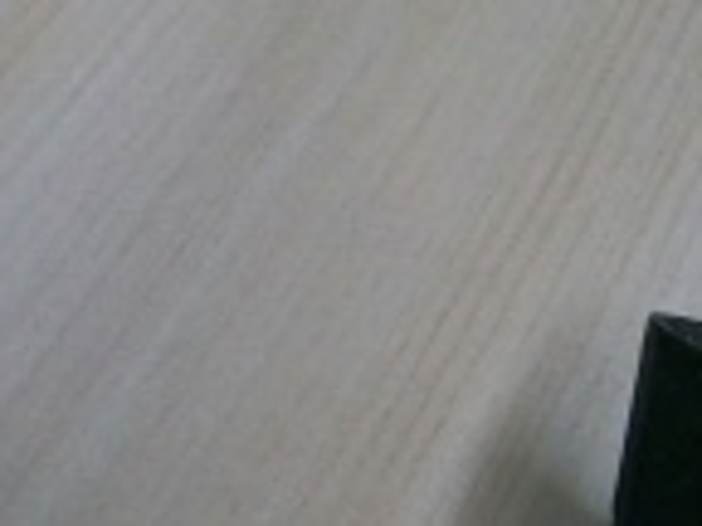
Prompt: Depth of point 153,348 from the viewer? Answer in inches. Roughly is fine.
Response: 4in.

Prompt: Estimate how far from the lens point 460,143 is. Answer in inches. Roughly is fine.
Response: 5in.

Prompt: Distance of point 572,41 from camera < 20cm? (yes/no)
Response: Yes.

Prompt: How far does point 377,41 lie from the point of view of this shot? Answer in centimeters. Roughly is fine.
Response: 14cm.

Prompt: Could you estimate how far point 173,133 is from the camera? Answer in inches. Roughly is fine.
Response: 5in.

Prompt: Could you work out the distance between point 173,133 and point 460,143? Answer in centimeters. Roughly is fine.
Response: 3cm.

